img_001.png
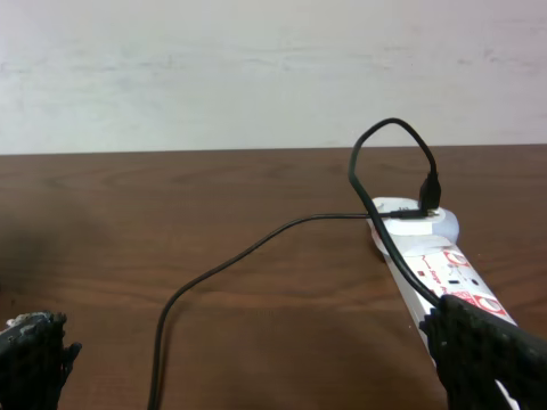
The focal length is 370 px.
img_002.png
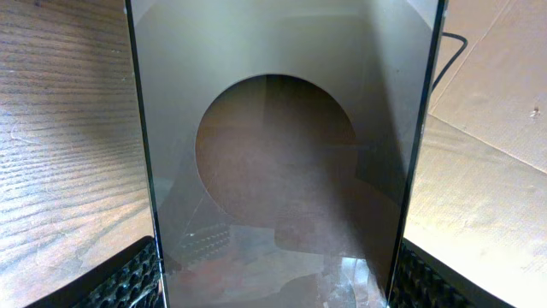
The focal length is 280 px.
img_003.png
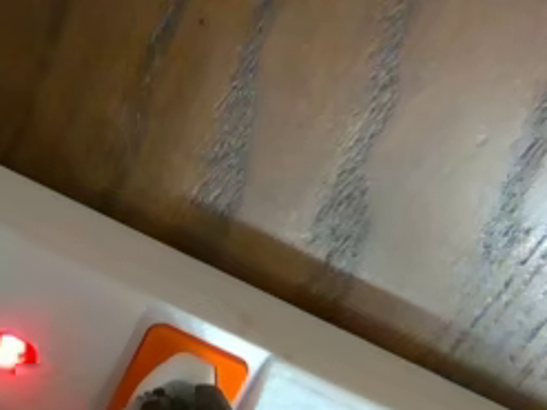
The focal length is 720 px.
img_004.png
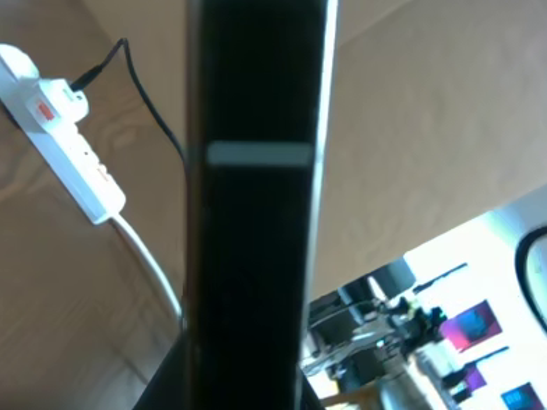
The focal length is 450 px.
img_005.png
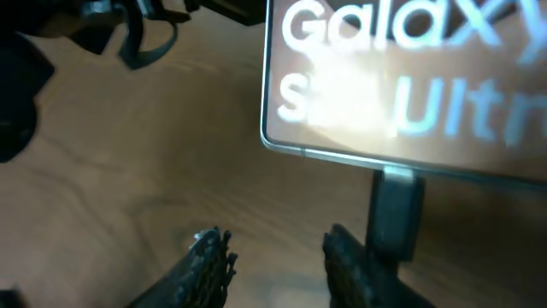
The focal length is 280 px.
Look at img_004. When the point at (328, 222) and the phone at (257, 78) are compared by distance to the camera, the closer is the phone at (257, 78).
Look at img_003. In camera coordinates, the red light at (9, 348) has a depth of 9cm.
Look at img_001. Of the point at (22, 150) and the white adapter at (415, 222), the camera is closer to the white adapter at (415, 222).
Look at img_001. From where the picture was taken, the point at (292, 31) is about 51cm away.
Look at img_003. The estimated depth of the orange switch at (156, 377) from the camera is 10cm.
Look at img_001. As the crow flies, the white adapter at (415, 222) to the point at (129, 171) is 39cm.
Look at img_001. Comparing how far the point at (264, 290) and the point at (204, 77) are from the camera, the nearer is the point at (264, 290).
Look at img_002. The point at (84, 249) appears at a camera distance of 21cm.
